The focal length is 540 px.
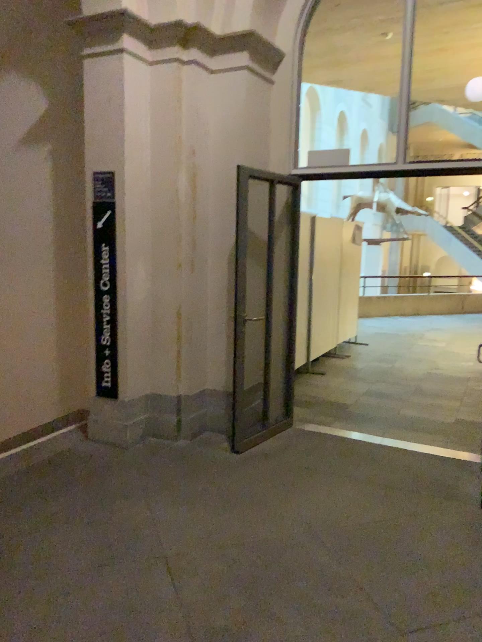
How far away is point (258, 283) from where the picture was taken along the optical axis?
179 inches

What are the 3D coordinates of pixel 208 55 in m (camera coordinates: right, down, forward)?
(-0.25, -1.99, 4.03)

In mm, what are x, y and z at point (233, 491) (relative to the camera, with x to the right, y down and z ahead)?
(-55, 1110, 3439)

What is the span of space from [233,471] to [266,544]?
36.7 inches

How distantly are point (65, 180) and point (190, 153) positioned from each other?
4.00 ft

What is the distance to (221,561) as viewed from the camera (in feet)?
8.79

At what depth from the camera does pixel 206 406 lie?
4.41m

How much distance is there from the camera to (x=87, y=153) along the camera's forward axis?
390cm

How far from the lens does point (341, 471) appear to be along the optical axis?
3.78m

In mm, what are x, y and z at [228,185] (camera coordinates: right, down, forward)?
(-109, -1071, 4285)

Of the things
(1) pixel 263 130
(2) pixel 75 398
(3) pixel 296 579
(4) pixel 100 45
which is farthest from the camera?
(2) pixel 75 398

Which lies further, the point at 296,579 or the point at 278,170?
the point at 278,170

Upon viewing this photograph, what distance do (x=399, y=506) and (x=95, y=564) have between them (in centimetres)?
181

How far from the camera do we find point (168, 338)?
4.24 metres

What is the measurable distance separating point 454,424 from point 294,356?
5.05ft

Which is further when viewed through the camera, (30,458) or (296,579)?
(30,458)

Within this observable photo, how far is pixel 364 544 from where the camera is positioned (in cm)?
286

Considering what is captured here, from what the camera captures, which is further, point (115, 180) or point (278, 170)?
point (278, 170)

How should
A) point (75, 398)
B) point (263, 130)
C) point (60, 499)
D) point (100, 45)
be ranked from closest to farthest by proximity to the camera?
point (60, 499) → point (100, 45) → point (263, 130) → point (75, 398)

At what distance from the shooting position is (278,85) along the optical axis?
433 centimetres

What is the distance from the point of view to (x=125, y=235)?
4.09 metres

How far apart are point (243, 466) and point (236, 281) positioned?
4.90 feet

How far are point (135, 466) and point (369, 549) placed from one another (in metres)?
1.72
